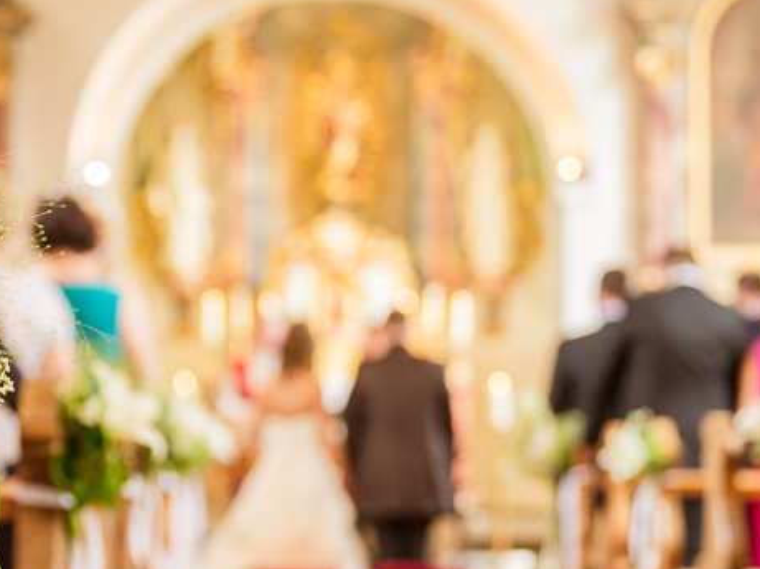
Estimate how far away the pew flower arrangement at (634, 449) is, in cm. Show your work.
Edges: (596, 458), (677, 429)
Actual size: about 34.2 cm
Size in the image = sqrt((677 - 596)^2 + (458 - 429)^2) = 86 px
Focal length: about 1400 px
Depth = focal length * actual size / size in the image = 1400 * 34.2 / 86 = 556.7 cm
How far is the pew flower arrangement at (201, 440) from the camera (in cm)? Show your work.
Edges: (188, 398), (188, 475)
Actual size: about 27.9 cm
Size in the image = 475 - 398 = 77 px
Depth = focal length * actual size / size in the image = 1400 * 27.9 / 77 = 507.3 cm
